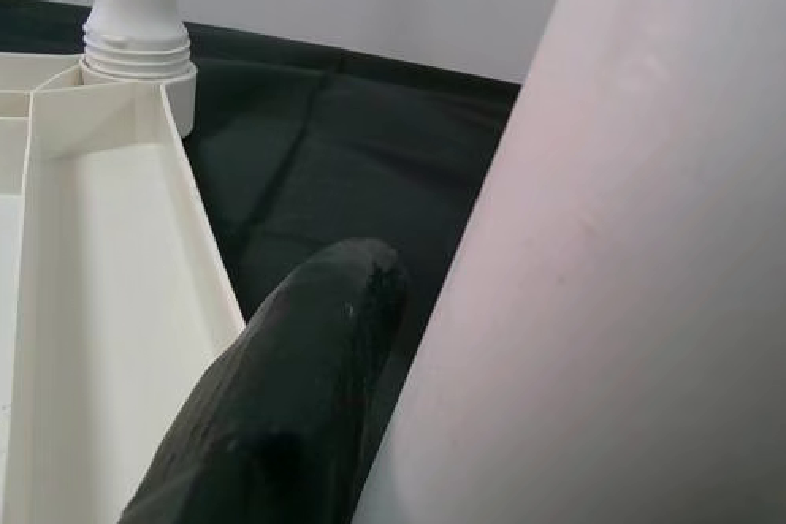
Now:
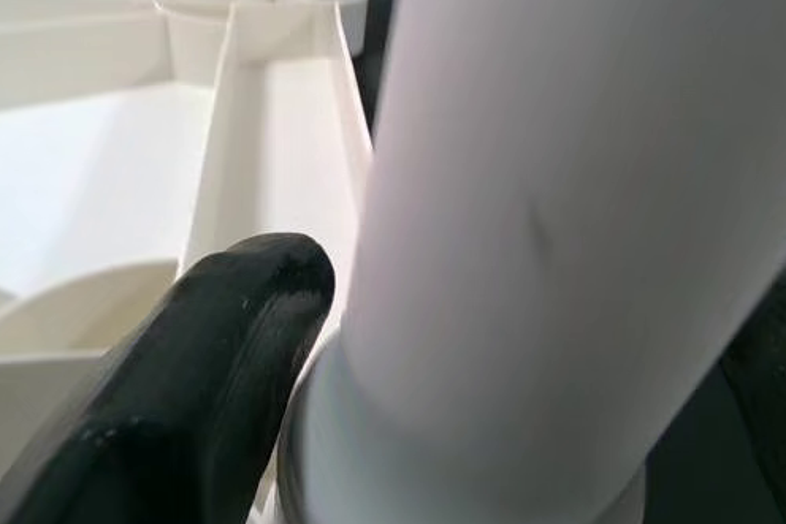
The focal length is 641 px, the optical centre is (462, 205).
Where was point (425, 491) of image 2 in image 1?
out of view
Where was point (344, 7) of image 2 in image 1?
[171, 87]
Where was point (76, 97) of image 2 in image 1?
out of view
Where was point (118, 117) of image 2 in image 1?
out of view
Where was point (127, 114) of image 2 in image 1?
out of view
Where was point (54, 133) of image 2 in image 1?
out of view
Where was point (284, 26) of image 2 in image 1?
[99, 112]
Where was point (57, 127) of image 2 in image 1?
out of view
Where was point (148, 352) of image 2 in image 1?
on the gripper
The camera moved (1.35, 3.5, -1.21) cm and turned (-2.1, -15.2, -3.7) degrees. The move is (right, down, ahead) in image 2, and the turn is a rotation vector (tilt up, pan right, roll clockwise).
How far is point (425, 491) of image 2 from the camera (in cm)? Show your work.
Match in image 1: out of view, so can't triangulate
Estimated depth ≈ 6.3 cm
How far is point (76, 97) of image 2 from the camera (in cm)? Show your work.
Match in image 1: out of view, so can't triangulate
Estimated depth ≈ 32.0 cm
